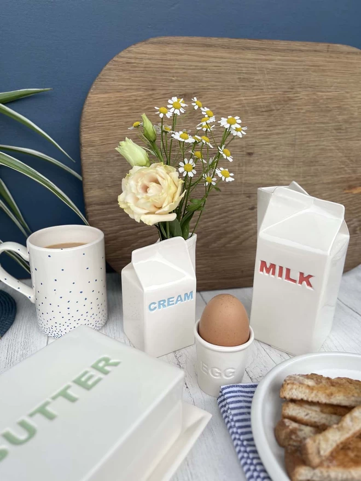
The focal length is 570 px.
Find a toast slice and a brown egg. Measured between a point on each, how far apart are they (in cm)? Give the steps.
Toast slice: at (308, 416), depth ≈ 42.1 cm
Brown egg: at (225, 321), depth ≈ 47.1 cm
Offset across the image ≈ 8.6 cm
Depth offset = 47.1 - 42.1 = 5.0 cm
Distance = sqrt(offset across the image^2 + depth offset^2) = sqrt(8.6^2 + 5.0^2) = 9.9 cm
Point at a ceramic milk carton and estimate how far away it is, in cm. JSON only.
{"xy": [296, 269], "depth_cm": 51.9}
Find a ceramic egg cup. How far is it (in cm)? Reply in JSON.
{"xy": [220, 363], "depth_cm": 48.2}
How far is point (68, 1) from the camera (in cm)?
60.6
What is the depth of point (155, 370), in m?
0.41
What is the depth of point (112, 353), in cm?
42.0
